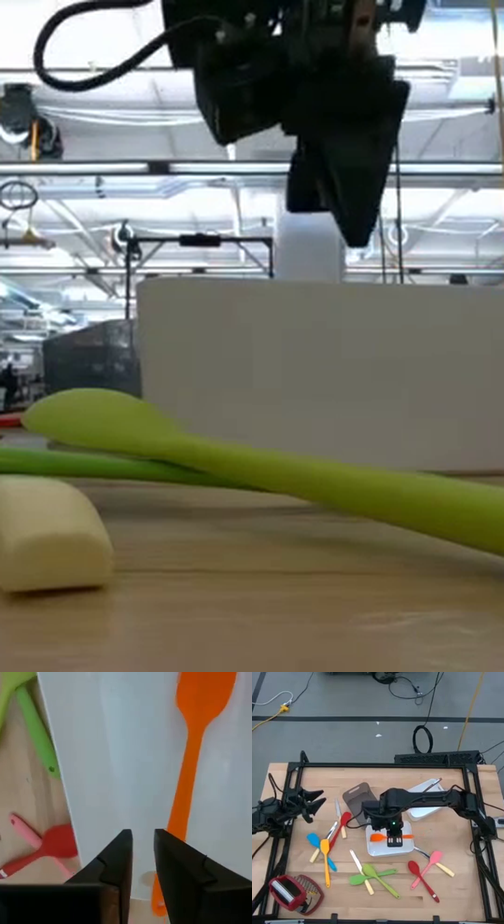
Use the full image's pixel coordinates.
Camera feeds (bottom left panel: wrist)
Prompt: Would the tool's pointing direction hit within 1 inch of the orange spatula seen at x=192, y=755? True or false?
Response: false

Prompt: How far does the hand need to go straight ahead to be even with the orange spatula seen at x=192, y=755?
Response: 6.6 centimetres

